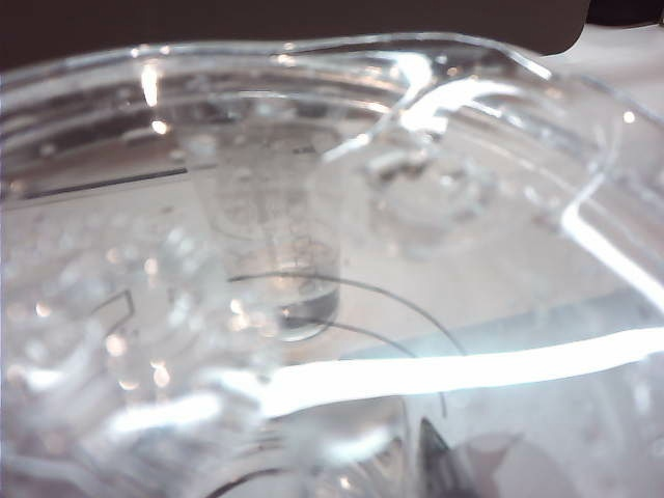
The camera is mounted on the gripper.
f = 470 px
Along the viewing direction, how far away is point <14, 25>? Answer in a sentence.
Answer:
I'd estimate 46.4 cm.
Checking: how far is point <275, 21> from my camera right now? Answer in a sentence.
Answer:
It's roughly 52.3 cm from the lens.
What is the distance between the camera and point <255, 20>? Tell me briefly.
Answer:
52.0 cm.
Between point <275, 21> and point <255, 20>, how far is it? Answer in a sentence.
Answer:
The distance is about 2.1 cm.
